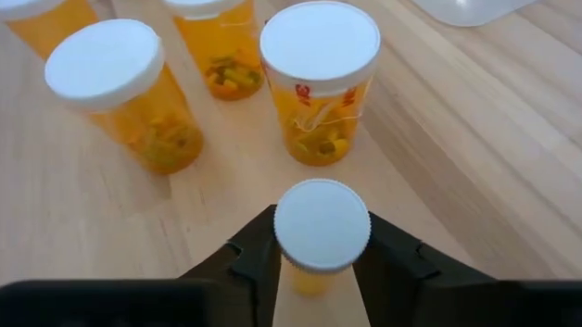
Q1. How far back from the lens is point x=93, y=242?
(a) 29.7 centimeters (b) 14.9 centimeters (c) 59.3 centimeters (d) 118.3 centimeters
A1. b

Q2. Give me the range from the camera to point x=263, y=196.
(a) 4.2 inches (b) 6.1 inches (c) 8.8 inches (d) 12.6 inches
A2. b

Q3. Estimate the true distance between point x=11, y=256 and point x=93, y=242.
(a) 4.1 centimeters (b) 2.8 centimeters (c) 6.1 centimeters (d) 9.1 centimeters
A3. a

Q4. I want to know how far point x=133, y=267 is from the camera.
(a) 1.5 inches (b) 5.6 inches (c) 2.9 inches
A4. b

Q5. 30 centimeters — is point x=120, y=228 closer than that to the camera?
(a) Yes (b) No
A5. a

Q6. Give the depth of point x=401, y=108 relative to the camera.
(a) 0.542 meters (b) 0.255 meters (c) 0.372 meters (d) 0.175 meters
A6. d

